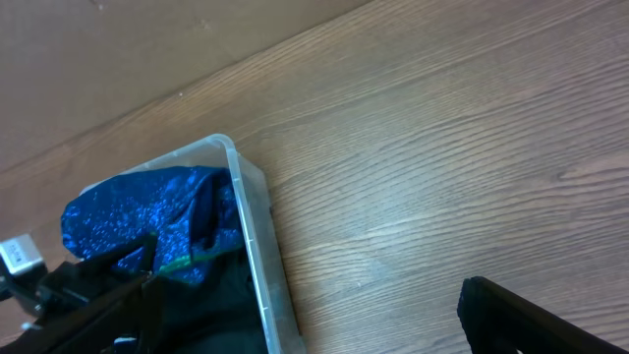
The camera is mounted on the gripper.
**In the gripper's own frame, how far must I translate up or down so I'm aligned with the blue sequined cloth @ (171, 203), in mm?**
The TCP, moving up or down in the gripper frame to center on the blue sequined cloth @ (171, 203), needs to go 134 millimeters down.

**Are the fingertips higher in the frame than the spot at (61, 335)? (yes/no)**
Yes.

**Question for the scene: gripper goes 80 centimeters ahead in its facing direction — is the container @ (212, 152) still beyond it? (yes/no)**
no

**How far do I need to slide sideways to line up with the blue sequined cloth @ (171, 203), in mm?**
Measured left/right from the fingertips, the blue sequined cloth @ (171, 203) sits 186 millimeters left.

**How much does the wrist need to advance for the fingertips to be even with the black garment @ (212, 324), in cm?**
For the fingertips to be even with the black garment @ (212, 324), the arm must advance 22.0 centimeters.

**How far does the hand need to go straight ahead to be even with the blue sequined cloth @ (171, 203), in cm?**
Only counting the approach direction, the blue sequined cloth @ (171, 203) is forward of the fingertip plane by 29.1 centimeters.

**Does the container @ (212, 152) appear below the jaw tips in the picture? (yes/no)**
No.

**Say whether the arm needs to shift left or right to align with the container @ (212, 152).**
The lateral correction needed for the container @ (212, 152) is to the left.

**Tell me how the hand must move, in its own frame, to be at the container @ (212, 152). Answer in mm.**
In the end effector's own frame, reaching the container @ (212, 152) takes a move of 143 millimeters left, 87 millimeters down and 353 millimeters forward.

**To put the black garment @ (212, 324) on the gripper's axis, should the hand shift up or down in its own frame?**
For pointing at the black garment @ (212, 324), the required vertical shift in the gripper frame is down.

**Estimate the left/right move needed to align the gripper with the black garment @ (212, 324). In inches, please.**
Measured sideways from the fingers, the position of the black garment @ (212, 324) is 5.1 inches left.

